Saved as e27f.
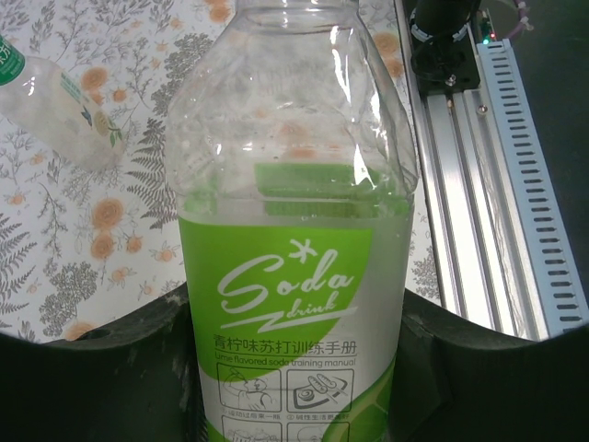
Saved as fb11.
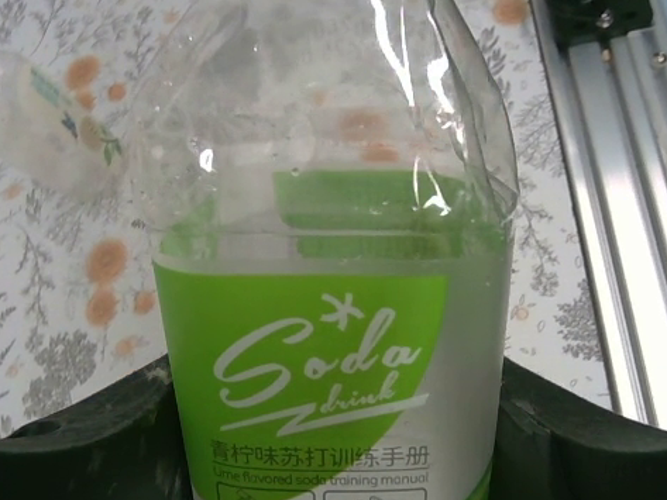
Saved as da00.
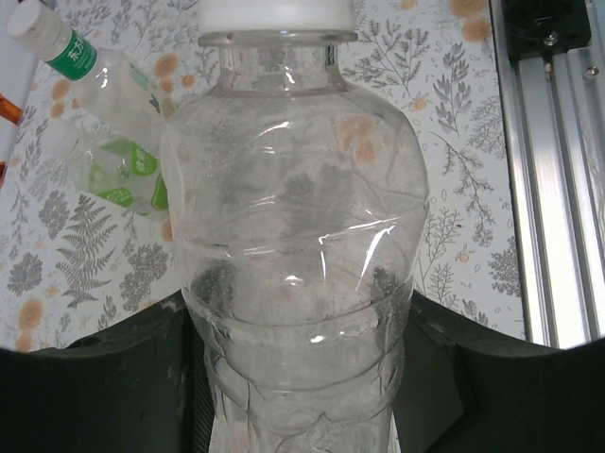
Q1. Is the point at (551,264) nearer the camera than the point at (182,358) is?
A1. No

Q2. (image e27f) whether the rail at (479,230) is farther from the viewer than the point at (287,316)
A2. Yes

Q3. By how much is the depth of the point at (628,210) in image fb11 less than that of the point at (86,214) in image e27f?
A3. 6.3 centimetres

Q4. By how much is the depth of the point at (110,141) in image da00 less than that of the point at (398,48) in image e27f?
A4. 9.6 centimetres

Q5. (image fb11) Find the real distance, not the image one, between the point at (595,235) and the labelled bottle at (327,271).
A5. 35.3 centimetres

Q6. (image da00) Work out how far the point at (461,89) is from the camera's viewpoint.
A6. 38.8 centimetres

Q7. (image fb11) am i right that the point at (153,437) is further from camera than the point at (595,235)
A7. No

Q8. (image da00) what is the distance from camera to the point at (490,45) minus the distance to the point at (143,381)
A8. 31.9 centimetres

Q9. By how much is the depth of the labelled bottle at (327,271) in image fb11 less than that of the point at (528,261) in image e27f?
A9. 28.9 centimetres

